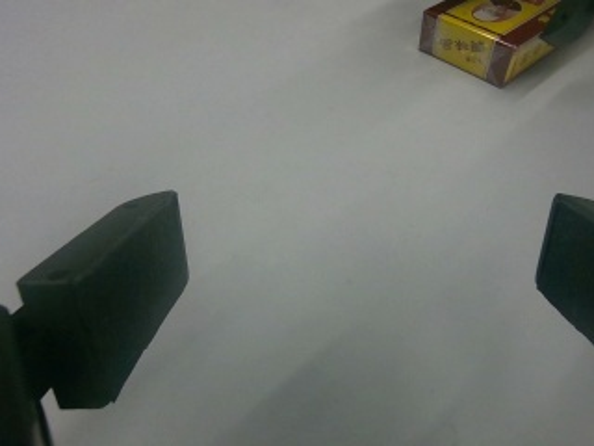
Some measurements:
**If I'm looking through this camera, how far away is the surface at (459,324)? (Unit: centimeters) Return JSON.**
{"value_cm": 12.9}

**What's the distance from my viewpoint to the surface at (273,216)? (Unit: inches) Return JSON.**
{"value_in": 6.6}

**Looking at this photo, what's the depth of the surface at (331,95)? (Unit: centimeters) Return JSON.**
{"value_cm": 21.9}

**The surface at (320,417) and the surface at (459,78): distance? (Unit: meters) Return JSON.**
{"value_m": 0.189}

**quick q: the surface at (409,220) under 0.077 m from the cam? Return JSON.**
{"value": false}

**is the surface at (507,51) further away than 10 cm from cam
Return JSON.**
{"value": true}

